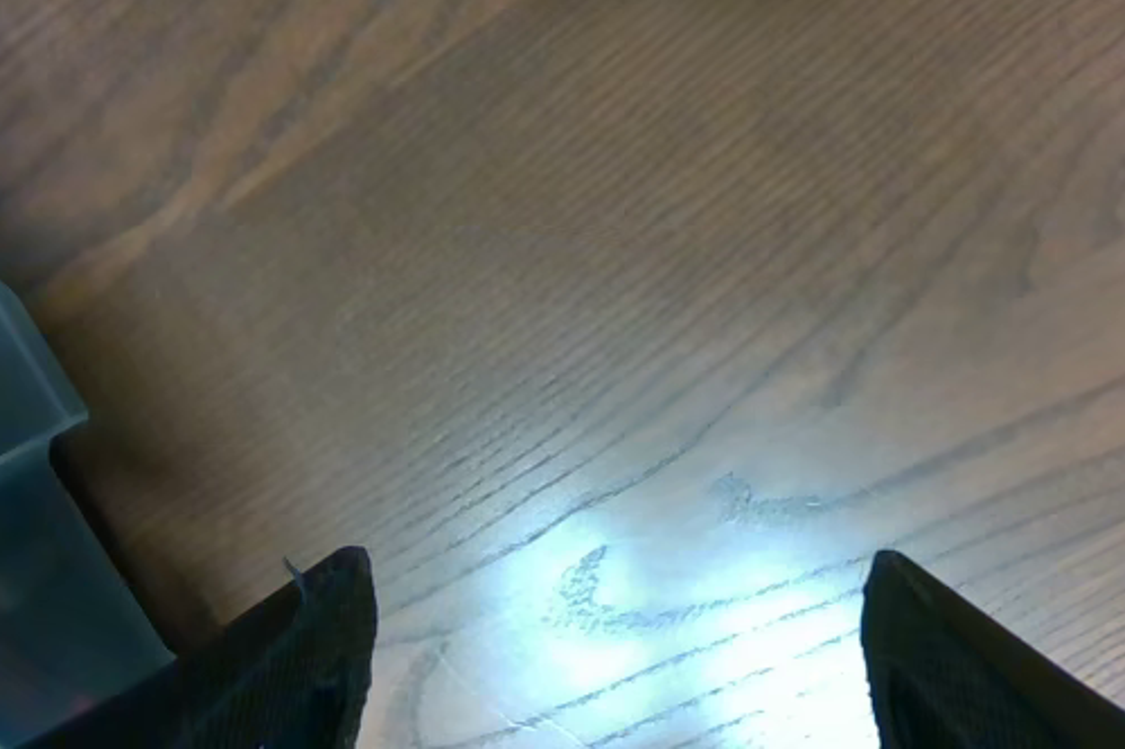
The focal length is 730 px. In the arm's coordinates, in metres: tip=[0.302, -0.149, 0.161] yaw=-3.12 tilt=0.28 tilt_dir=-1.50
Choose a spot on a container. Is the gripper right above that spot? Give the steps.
Container: at (30, 637)
Going straight down, the gripper lands at: (627, 366)
Gap right in the image ≈ -0.199 m
Gap up in the image ≈ -0.087 m
Image right, in the arm's axes = (cos(yaw), sin(yaw)) = (cos(-3.12), sin(-3.12)) = (-1.000, -0.022)
Image up, in the arm's axes = (-sin(yaw), cos(yaw)) = (0.022, -1.000)
Move = gap right · image right + gap up · image up = -0.199 · (-1.000, -0.022) + (-0.087) · (0.022, -1.000) = (0.197, 0.091) m
Target = tip + move = (0.302, -0.149) + (0.197, 0.091) = (0.499, -0.058) m
Length of the move = √(0.197² + 0.091²) = 0.217 m
Lined up (within 0.02 m)? 0.217 ≥ 0.02, so no
